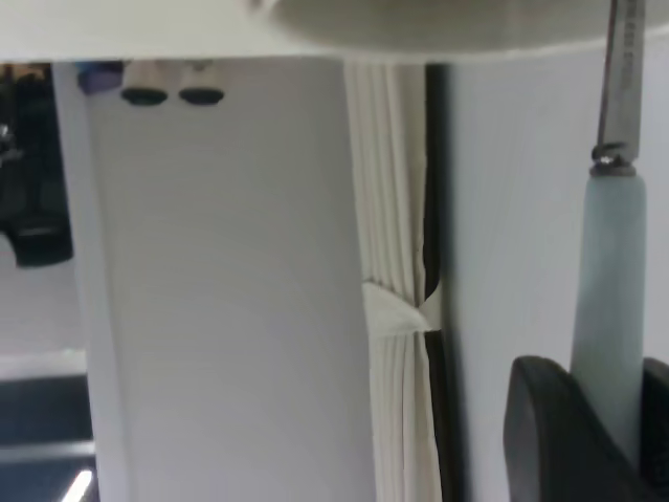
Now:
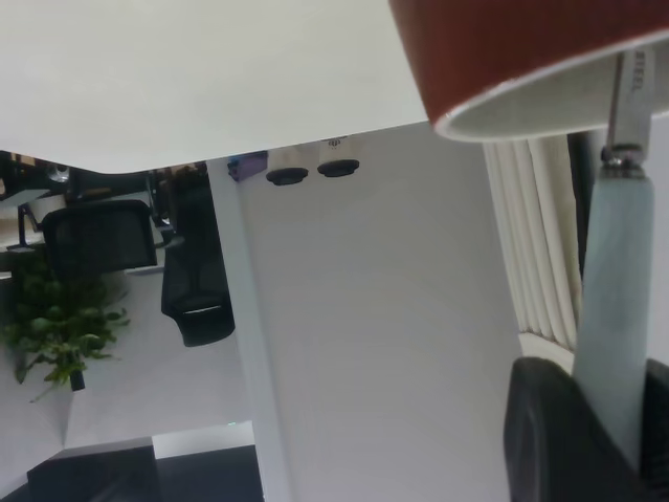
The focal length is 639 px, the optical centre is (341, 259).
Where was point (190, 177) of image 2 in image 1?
[34, 87]
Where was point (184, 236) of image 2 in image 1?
[24, 150]
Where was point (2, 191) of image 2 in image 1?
out of view
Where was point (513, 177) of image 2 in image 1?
[375, 131]
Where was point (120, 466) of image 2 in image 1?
out of view
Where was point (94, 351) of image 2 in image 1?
out of view
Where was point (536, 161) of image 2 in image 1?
[397, 118]
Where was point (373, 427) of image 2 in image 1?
[213, 363]
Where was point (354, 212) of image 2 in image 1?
[214, 145]
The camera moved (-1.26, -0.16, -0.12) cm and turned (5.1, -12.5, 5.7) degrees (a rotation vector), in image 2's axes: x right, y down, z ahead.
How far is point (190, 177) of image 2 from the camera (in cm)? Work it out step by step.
Match in image 1: (34, 87)
Lens distortion: small
Corrected for the turn = (34, 87) rotated by (-5.1, 12.5, -5.7) degrees = (184, 179)
Shift in x = 184 - 190 = -6 px, too small to triangulate
Estimated depth ≈ 329.1 cm
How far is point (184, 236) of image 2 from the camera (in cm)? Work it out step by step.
Match in image 1: (24, 150)
Lens distortion: small
Corrected for the turn = (24, 150) rotated by (-5.1, 12.5, -5.7) degrees = (179, 237)
Shift in x = 179 - 184 = -5 px, too small to triangulate
Estimated depth ≈ 336.6 cm
